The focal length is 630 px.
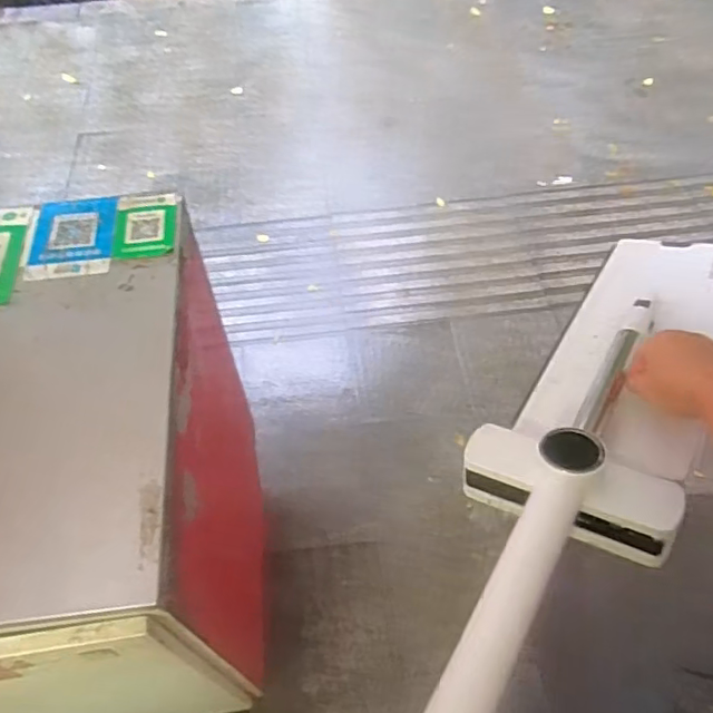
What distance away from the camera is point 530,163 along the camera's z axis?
2.390 metres

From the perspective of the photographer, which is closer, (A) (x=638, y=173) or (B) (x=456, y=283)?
(B) (x=456, y=283)

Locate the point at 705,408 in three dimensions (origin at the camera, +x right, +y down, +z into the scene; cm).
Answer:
(23.7, 3.5, 42.9)

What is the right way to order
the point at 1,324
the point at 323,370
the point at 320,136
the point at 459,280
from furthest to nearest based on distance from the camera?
1. the point at 320,136
2. the point at 459,280
3. the point at 323,370
4. the point at 1,324

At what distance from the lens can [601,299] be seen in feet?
2.412

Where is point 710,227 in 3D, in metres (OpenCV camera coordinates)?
(1.206, -0.439, 2.158)

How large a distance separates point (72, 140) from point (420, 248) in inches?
61.22

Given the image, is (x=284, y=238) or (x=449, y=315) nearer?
(x=449, y=315)

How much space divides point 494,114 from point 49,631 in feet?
8.055

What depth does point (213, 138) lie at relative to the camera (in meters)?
2.530

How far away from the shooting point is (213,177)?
2382 millimetres

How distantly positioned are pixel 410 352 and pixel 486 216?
66.7cm

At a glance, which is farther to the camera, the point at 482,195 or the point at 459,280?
the point at 482,195

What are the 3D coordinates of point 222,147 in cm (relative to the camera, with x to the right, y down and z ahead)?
(-52.7, -82.0, 248.6)

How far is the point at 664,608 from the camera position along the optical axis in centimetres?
135.9

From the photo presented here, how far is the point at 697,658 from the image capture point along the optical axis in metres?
1.290

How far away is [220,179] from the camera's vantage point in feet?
7.802

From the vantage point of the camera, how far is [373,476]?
1.556 meters

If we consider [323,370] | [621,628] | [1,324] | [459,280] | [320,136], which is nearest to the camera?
[1,324]

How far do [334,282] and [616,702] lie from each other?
1354mm

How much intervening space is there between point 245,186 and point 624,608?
71.53 inches

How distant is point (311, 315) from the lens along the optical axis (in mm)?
1964

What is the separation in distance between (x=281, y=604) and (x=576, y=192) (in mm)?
1764
